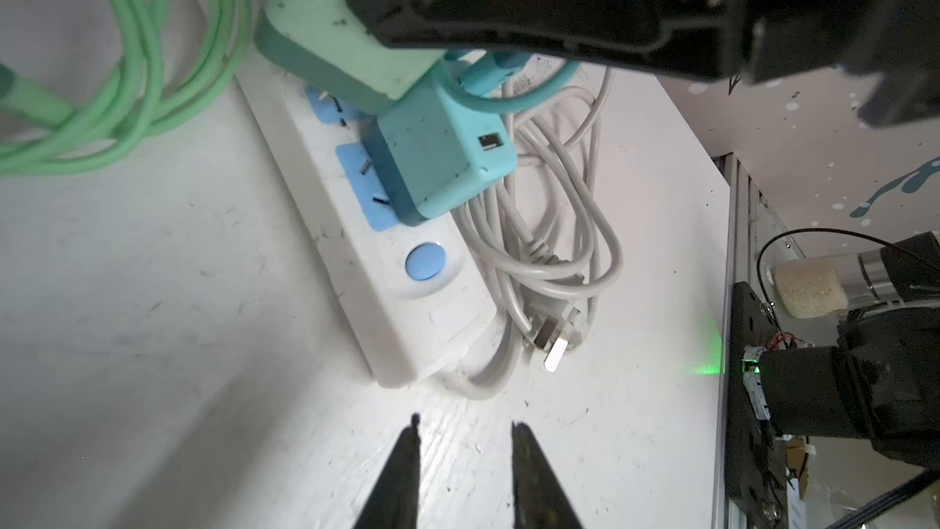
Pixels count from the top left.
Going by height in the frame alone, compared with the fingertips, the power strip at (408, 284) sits higher.
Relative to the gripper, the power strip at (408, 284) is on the left.
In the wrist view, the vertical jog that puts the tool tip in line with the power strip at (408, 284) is 1 centimeter up.
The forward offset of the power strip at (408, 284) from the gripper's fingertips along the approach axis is 5 centimeters.
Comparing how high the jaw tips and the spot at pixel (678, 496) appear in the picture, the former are higher.
